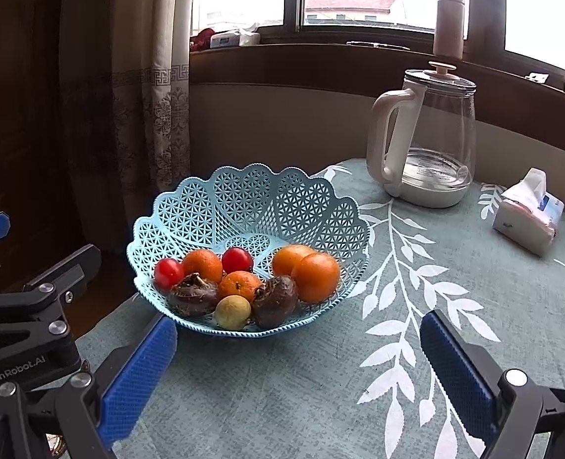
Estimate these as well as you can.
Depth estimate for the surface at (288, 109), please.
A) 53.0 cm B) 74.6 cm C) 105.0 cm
B)
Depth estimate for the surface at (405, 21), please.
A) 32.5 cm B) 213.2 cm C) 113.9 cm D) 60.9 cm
D)
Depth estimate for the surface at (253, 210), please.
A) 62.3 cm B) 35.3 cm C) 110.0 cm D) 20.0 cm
B)
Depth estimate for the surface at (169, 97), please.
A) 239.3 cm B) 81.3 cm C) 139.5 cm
B)
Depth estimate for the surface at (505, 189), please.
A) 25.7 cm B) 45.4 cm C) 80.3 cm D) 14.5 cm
B)
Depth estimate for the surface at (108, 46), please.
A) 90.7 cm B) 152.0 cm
A)
